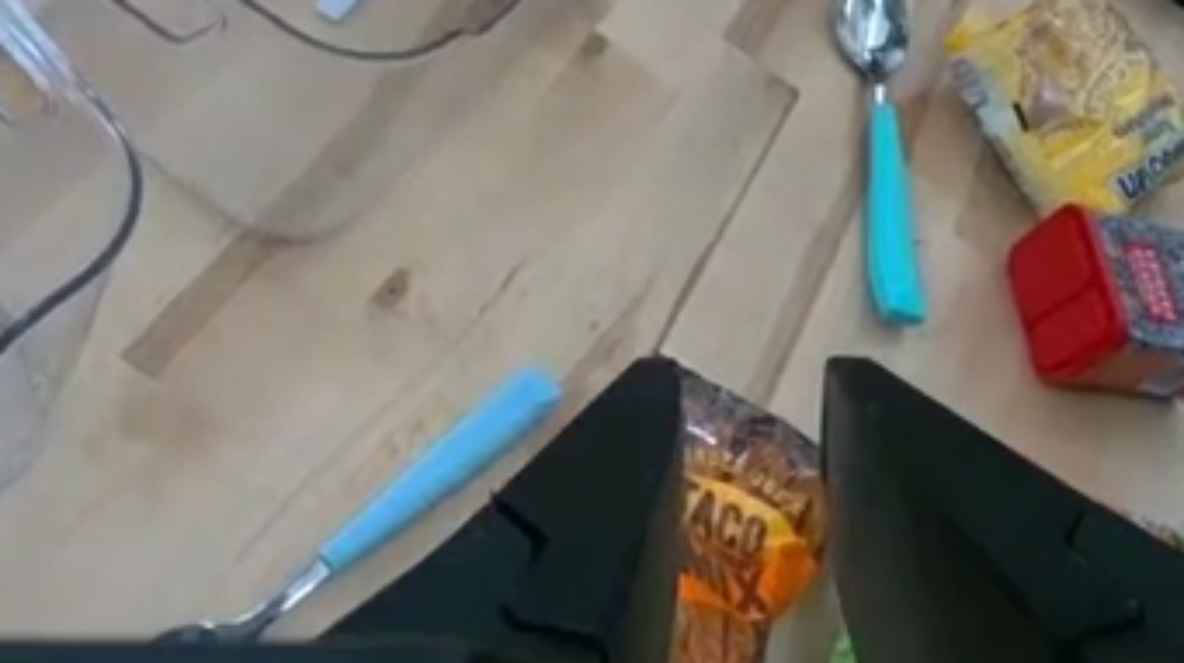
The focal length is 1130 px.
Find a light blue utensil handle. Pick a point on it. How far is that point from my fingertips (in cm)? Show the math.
Where the fingertips would meet: pixel (760, 401), depth: about 11.0 cm
Light blue utensil handle: pixel (512, 414), depth: about 34.2 cm
Forward = object depth - fingertip depth = 34.2 - 11.0 = 23.2 cm
Right of the fingertips: about -5.4 cm
Down from the fingertips: about 4.5 cm
Straight-line distance = sqrt(forward^2 + right^2 + down^2) = sqrt(23.2^2 + (-5.4)^2 + 4.5^2) = 24.2 cm
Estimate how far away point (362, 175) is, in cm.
37.8
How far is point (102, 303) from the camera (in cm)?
31.8
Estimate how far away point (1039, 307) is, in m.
0.464
